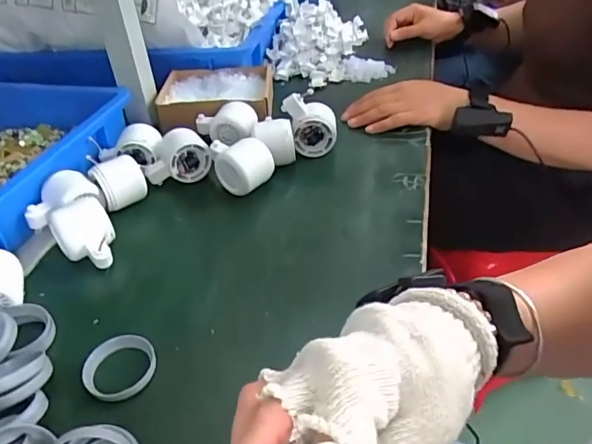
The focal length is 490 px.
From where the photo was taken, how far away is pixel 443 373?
0.241m

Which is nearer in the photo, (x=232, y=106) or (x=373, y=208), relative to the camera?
(x=373, y=208)

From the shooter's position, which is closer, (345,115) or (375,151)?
(375,151)

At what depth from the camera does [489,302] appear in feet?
0.935

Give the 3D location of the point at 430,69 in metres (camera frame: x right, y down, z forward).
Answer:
(0.234, -0.266, 0.864)

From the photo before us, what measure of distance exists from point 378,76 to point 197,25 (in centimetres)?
33.0

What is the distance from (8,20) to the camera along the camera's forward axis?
85.1 cm

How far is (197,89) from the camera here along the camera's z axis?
0.785 m

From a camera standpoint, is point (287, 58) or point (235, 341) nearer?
point (235, 341)

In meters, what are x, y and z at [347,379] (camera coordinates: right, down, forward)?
(0.024, 0.072, 0.224)

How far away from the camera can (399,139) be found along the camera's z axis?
2.229 ft

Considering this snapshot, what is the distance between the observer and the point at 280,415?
225 mm

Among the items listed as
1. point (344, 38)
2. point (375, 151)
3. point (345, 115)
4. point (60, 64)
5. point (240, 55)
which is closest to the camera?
point (375, 151)

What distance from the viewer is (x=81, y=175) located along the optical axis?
22.40 inches

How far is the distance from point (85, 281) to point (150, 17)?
1.580ft

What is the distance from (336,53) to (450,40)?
269mm

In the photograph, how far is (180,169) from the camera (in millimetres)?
619

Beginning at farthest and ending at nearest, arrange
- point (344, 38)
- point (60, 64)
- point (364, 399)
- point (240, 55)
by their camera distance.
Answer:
point (344, 38)
point (60, 64)
point (240, 55)
point (364, 399)

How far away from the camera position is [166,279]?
0.482 m

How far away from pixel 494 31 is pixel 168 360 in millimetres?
915

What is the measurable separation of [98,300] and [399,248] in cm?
31.2

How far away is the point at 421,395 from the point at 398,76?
0.743 meters

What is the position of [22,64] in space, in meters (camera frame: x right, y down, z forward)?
(-0.535, -0.309, 0.927)
